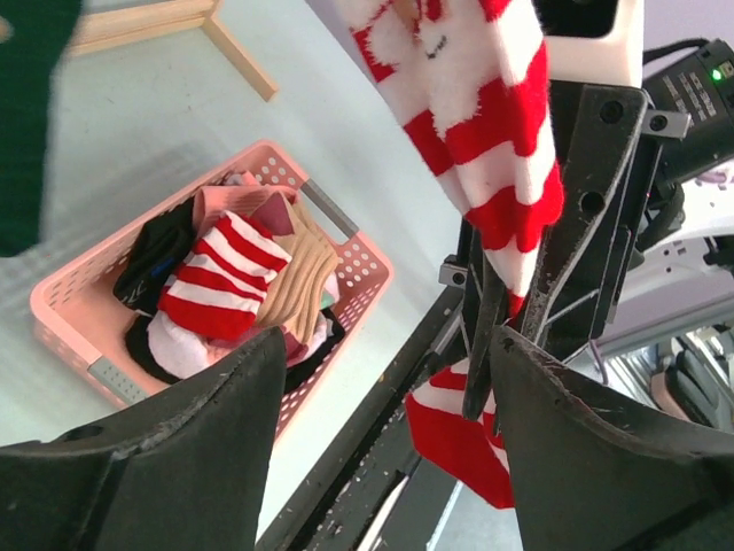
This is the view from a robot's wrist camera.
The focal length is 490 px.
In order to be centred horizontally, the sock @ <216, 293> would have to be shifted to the right.
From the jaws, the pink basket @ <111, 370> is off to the left as seen in the photo.
